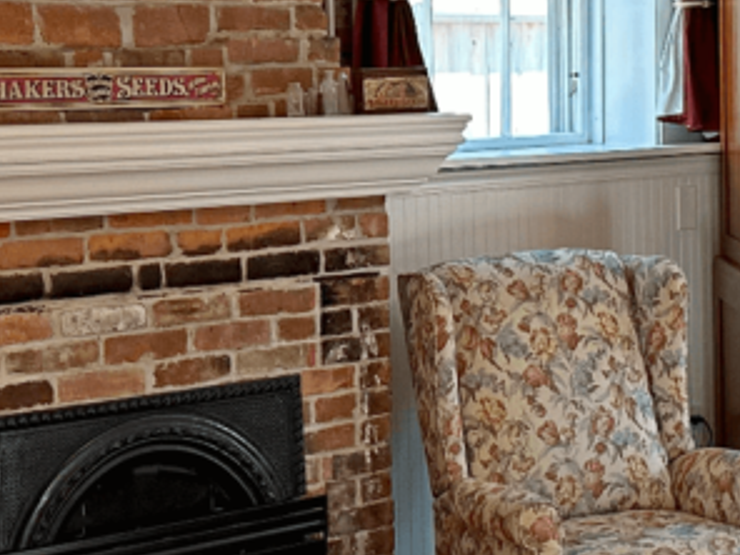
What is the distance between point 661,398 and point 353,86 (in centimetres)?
116

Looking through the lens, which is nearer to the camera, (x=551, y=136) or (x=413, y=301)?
(x=413, y=301)

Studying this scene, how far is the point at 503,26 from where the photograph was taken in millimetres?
5612

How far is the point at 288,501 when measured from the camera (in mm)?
4435

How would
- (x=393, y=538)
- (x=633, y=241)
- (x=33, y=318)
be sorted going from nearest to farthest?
(x=33, y=318)
(x=393, y=538)
(x=633, y=241)

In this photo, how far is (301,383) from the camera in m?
4.48

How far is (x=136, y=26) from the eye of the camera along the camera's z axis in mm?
4248

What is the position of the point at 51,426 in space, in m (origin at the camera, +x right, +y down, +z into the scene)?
(-0.68, 0.32, 4.05)

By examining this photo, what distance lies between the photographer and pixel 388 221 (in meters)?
4.81

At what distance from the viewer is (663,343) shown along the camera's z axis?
15.9ft

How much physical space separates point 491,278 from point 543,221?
0.78 metres

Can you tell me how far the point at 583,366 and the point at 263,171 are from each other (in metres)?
1.02

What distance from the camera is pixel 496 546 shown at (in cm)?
425

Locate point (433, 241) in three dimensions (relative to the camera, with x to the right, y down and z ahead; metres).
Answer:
(0.18, -0.10, 5.17)

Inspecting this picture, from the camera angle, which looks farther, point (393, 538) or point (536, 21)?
point (536, 21)

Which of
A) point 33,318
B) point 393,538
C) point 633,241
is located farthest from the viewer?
point 633,241

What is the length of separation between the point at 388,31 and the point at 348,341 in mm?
901

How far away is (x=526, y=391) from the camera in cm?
465

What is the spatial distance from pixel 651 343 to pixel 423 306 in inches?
27.3

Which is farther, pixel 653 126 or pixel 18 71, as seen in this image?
pixel 653 126

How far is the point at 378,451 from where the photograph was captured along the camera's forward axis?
4.64m

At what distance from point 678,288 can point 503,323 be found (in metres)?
0.52

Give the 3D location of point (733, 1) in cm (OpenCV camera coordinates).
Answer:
(108, -82, 548)
